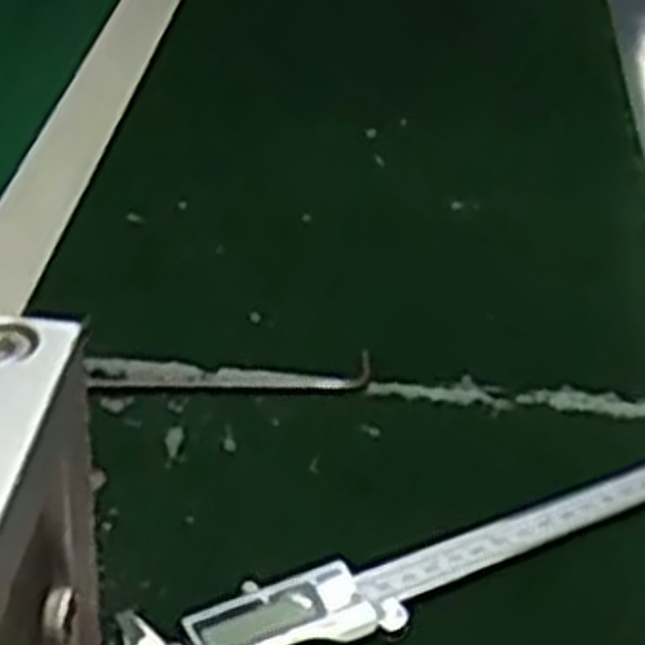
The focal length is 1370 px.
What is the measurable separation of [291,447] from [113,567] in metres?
0.090

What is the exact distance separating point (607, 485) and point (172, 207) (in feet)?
0.905

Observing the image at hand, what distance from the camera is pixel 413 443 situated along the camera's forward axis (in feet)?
1.814

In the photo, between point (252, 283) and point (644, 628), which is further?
point (252, 283)

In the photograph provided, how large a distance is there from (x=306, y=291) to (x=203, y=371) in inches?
3.12

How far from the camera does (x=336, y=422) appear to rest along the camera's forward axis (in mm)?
555

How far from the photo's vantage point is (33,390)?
17.5cm

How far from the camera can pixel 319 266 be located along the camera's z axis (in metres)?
0.650

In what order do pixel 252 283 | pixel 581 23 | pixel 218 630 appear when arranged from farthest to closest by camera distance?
pixel 581 23, pixel 252 283, pixel 218 630

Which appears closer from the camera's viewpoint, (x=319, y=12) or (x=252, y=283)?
(x=252, y=283)

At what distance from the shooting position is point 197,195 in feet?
2.353

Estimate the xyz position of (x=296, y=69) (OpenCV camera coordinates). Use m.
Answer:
(-0.017, -0.162, 0.870)

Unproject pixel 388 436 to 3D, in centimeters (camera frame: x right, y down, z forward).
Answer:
(2.6, 4.5, 55.3)

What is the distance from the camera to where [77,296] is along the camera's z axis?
62.1cm

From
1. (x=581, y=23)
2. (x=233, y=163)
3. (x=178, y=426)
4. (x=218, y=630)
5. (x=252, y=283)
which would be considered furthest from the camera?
(x=581, y=23)

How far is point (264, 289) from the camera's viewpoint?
63.4 centimetres

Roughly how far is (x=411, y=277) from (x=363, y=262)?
0.024 metres

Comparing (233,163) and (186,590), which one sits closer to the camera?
(186,590)

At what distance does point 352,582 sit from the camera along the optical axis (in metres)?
0.464

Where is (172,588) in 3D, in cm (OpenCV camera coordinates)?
(-5.2, 9.2, 48.6)

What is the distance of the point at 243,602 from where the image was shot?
46.0 centimetres

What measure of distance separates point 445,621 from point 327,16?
54.5 centimetres

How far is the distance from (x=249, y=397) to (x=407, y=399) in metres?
0.065
